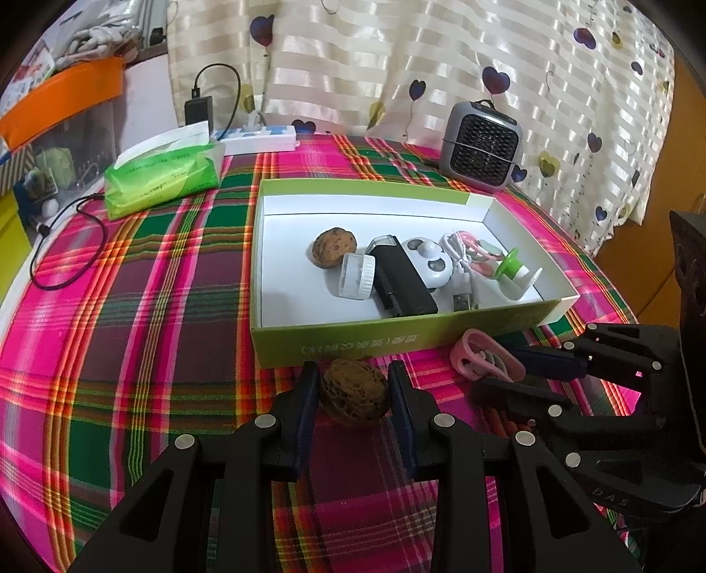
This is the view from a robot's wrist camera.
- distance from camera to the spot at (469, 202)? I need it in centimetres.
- About 25 centimetres from the camera.
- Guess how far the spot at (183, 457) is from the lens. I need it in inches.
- Maybe 2 inches.
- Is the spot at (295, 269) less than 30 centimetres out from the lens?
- yes
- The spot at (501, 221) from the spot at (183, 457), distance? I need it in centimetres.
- That's roughly 31 centimetres.
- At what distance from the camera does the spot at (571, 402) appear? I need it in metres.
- About 0.09 metres from the camera.
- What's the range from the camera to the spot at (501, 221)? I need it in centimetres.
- About 25 centimetres from the camera.
